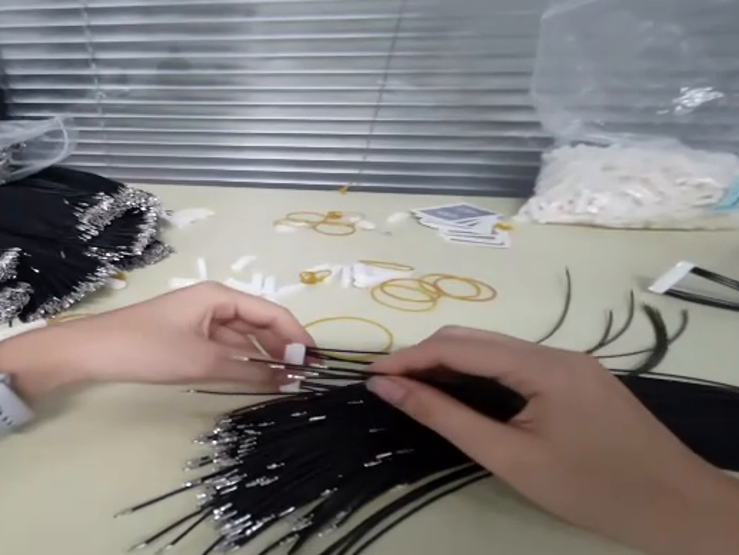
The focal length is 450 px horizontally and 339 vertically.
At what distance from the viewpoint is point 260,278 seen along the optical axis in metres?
0.339

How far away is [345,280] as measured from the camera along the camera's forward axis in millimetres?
362

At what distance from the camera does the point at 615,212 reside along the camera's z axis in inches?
22.17

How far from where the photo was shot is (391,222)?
0.515 meters

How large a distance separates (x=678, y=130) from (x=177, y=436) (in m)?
0.591

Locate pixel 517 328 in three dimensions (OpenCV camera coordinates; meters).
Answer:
(0.087, 0.045, 0.343)

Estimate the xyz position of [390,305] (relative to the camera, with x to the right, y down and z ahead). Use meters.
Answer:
(0.011, 0.026, 0.341)

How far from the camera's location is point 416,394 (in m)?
0.197

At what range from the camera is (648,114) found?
1.932 feet

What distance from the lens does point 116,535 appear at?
133 mm

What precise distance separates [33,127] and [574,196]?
539 millimetres

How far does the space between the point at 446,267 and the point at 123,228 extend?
0.271 m

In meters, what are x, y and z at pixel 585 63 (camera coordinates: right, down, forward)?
(0.175, -0.253, 0.525)

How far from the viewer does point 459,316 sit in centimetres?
34.5

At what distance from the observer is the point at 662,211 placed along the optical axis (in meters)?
0.566
